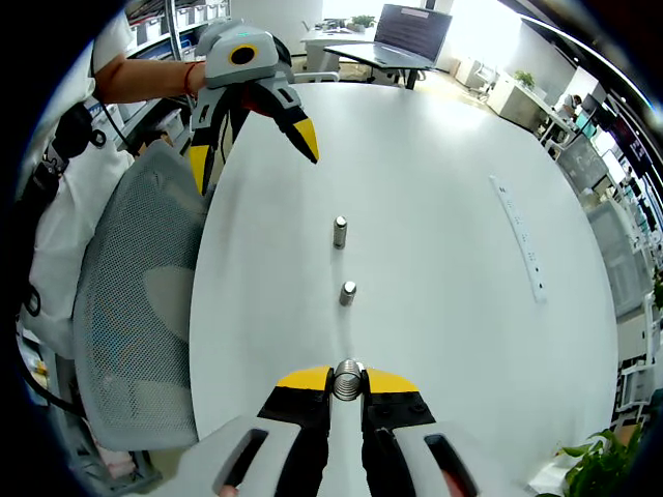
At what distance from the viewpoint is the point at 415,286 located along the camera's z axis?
0.925ft

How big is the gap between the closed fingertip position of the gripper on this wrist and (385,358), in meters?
0.14

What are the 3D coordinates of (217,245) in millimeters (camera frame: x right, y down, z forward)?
(-183, -26, 286)

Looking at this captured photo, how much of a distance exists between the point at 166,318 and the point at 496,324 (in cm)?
49.2

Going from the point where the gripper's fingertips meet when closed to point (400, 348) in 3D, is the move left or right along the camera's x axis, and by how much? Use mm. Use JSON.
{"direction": "right", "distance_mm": 68}

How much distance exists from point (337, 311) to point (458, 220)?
25.3 cm

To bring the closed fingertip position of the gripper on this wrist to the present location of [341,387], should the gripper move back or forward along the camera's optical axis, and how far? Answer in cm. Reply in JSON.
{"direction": "back", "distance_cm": 2.4}

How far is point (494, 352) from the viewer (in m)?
0.25

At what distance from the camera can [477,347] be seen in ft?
0.82

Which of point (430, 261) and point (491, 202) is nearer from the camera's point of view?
point (430, 261)

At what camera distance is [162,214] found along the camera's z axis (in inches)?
9.78

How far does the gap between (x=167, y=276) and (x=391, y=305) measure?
12.76 inches

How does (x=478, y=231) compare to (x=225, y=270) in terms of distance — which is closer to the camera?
(x=225, y=270)

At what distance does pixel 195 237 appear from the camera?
0.31 m

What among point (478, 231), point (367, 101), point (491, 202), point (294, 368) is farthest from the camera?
point (367, 101)

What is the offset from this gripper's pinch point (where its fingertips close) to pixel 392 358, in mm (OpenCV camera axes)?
(57, 53, 118)

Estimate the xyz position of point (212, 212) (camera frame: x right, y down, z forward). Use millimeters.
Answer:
(-210, -83, 309)

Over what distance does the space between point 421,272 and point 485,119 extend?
2.358ft

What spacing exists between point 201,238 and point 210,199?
0.248 feet

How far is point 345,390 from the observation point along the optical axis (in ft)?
0.33

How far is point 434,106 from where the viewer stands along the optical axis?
1.687 ft

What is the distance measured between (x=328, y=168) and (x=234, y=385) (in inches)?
14.24

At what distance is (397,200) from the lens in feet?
1.11

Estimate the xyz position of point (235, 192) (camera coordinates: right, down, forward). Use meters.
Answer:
(-0.178, -0.121, 0.327)

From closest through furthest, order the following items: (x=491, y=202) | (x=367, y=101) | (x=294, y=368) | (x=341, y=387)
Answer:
(x=341, y=387) → (x=294, y=368) → (x=491, y=202) → (x=367, y=101)

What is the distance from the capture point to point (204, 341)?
23.3 cm

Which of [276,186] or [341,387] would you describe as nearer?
[341,387]
